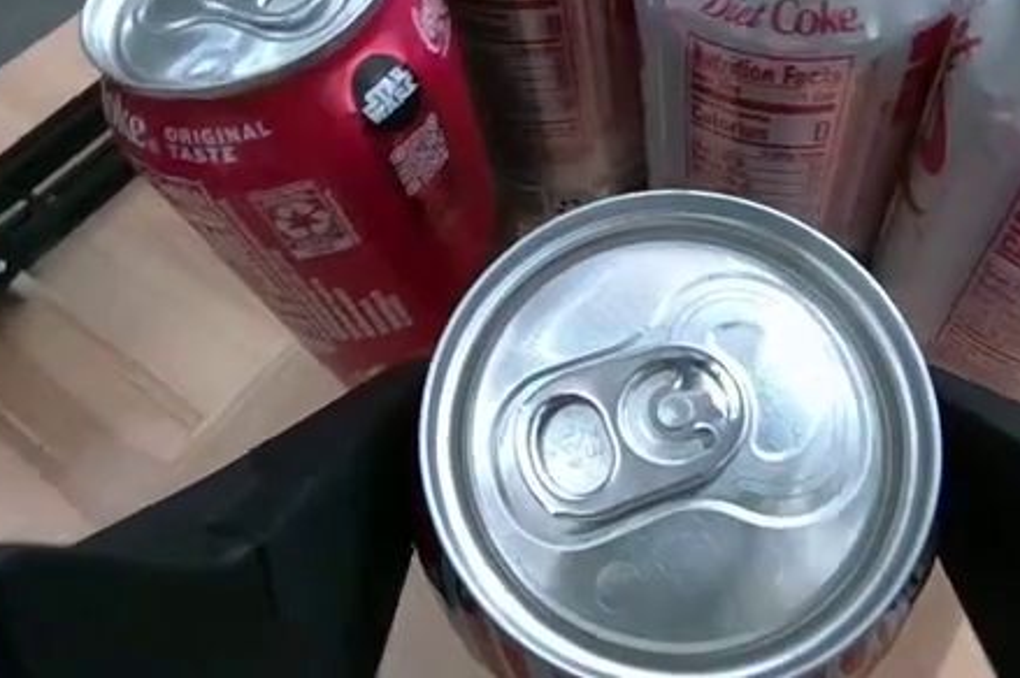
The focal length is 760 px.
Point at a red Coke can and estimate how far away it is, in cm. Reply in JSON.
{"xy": [284, 98], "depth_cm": 12.0}
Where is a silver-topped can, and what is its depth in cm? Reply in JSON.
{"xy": [681, 421], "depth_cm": 7.9}
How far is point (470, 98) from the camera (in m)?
0.154
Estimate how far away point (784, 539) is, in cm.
7.4
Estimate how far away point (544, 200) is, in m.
0.223
